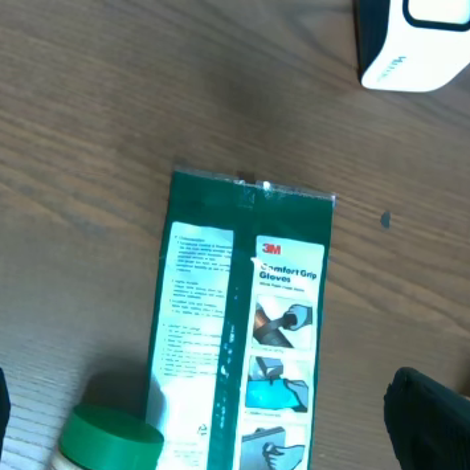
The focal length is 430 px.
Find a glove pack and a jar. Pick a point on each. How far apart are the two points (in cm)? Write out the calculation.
Glove pack: pixel (245, 330), depth: about 33.8 cm
Jar: pixel (109, 444), depth: about 25.4 cm
Difference across the image: about 10.4 cm
Depth difference = 33.8 - 25.4 = 8.4 cm
Straight-line distance = sqrt(difference across the image^2 + depth difference^2) = sqrt(10.4^2 + 8.4^2) = 13.4 cm
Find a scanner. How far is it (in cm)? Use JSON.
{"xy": [417, 39], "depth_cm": 34.7}
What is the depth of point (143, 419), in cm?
31.7
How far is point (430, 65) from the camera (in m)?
0.371
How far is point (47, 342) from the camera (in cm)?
31.8
